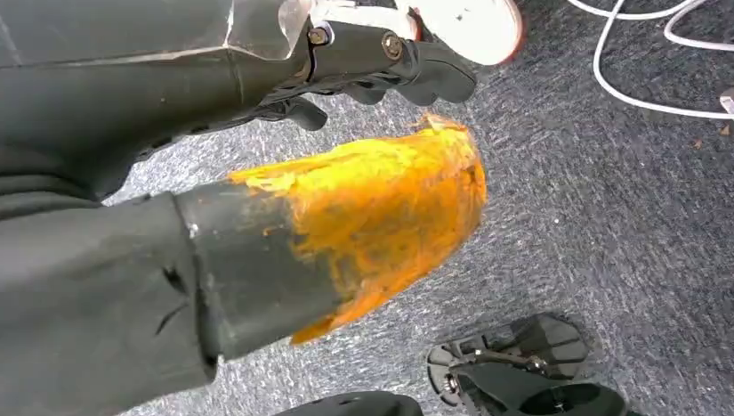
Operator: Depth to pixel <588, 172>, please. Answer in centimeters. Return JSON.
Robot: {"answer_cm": 51.9}
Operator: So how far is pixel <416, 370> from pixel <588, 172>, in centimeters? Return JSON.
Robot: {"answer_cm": 39.7}
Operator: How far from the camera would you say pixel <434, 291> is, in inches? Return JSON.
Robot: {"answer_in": 24.0}
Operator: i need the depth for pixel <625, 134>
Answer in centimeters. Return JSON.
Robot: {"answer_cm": 50.2}
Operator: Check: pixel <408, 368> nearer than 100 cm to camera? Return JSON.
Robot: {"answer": true}
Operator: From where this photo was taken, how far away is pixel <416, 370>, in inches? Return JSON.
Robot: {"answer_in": 24.2}
